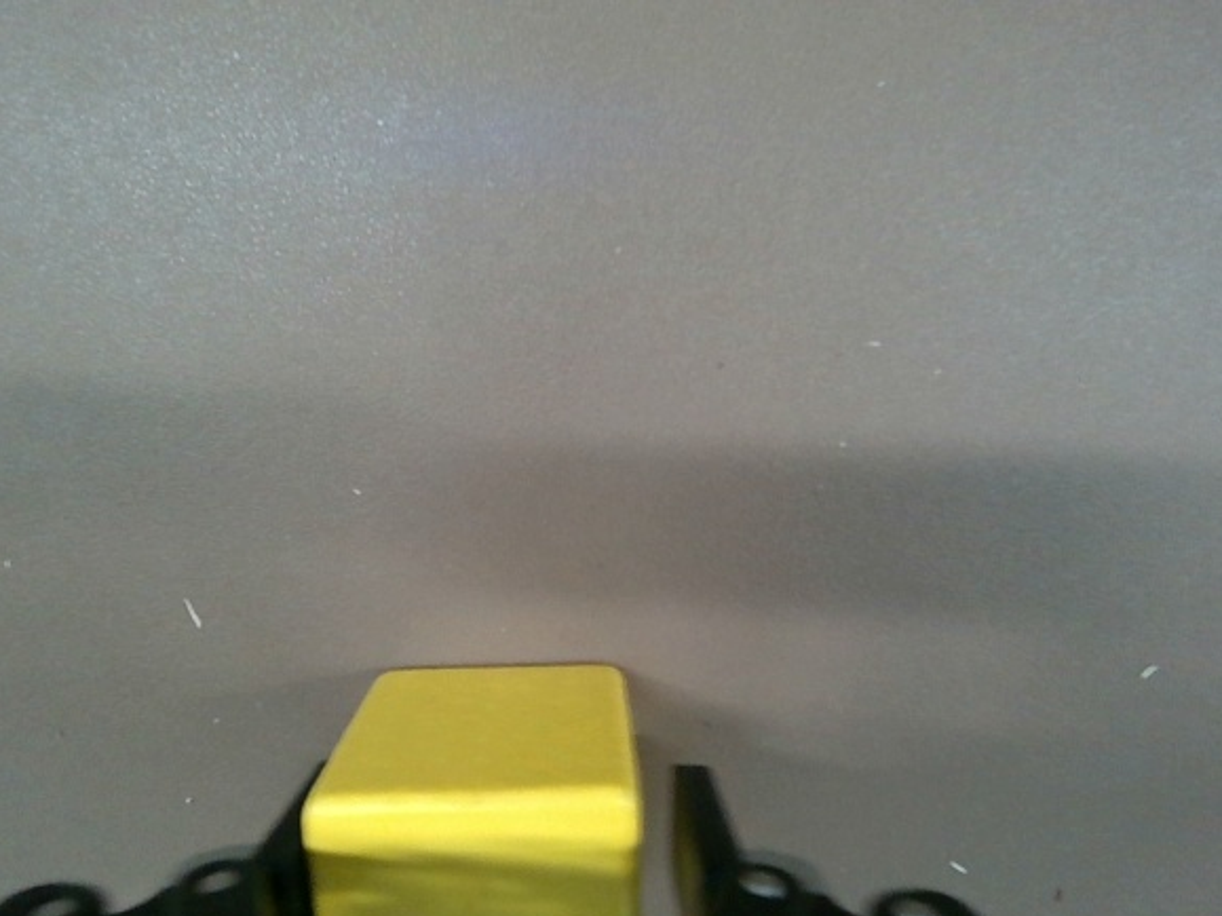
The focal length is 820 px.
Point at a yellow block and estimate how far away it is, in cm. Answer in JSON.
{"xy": [473, 815], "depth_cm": 12.2}
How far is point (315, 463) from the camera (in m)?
0.159
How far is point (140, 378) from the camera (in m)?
0.157
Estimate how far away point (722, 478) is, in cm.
15.7
